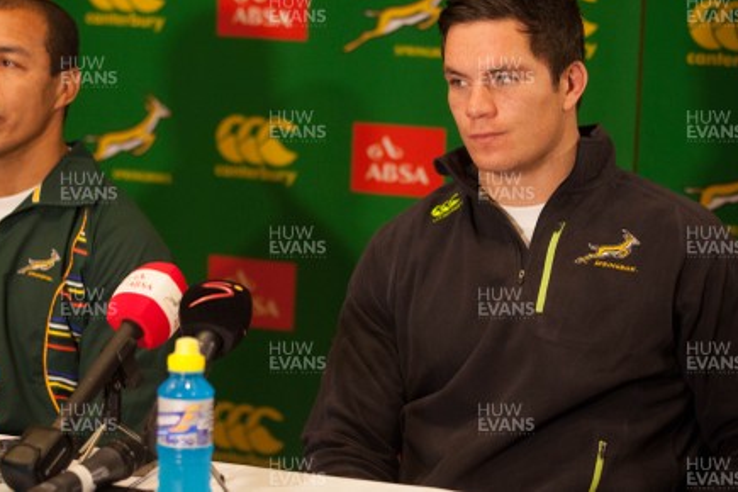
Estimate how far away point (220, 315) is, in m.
4.383
